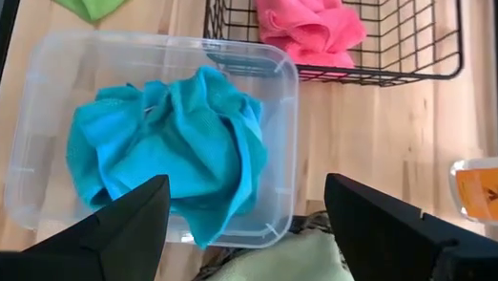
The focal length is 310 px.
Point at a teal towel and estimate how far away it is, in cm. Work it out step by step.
Position in the image: (176, 129)
Edge pixels: (76, 110), (258, 176)
Apparent span = √((258 - 76)² + (176 - 110)²) = 194 px
Real span ≈ 20.2 cm
Depth = focal length × real span / apparent span = 310 × 20.2 / 194 = 32.3 cm
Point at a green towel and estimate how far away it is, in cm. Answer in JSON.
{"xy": [291, 273], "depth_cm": 29.9}
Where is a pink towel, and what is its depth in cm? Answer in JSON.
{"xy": [308, 24], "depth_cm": 37.8}
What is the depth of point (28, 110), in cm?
30.9
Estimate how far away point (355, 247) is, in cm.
8.6
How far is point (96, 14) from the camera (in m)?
0.452
